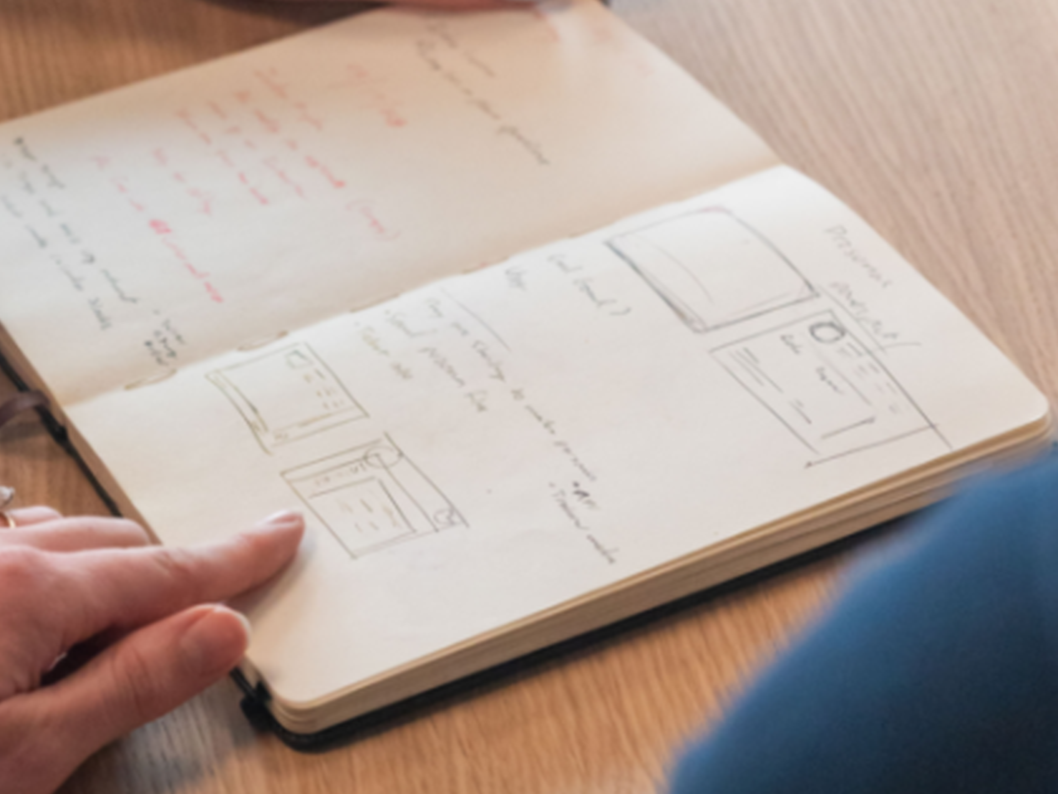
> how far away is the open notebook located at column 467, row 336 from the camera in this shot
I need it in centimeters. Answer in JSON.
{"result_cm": 57.5}
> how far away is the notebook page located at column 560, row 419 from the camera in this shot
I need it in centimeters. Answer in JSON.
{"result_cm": 55.1}
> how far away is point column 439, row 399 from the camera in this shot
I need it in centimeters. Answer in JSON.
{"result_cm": 55.9}
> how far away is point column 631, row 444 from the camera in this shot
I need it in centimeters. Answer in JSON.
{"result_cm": 54.2}
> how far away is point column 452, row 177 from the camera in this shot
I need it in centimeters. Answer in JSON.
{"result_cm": 63.0}
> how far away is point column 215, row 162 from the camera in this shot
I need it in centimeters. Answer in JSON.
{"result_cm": 64.1}
